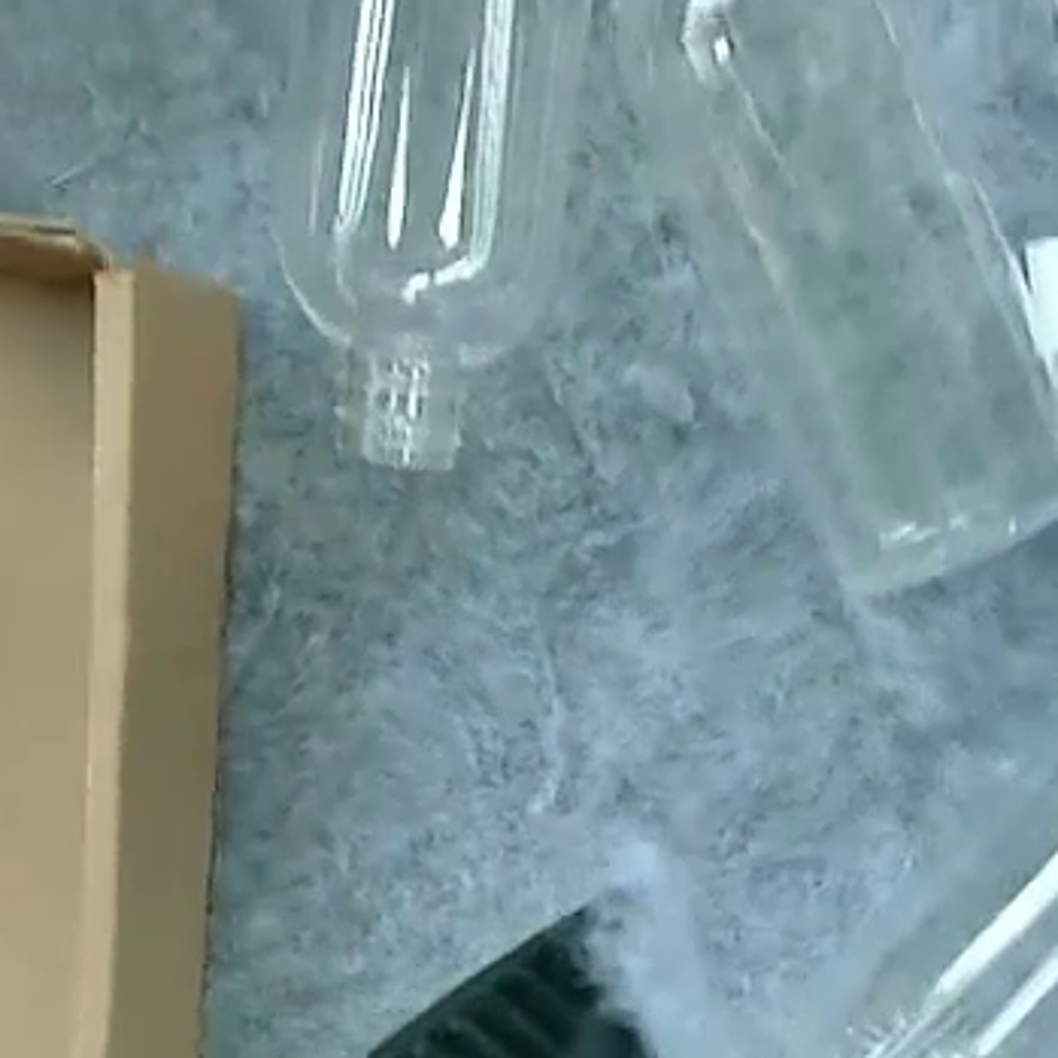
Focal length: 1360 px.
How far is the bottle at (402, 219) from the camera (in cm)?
22.7
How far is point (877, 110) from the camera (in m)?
0.215
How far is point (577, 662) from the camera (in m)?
0.238
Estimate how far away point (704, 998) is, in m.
0.250
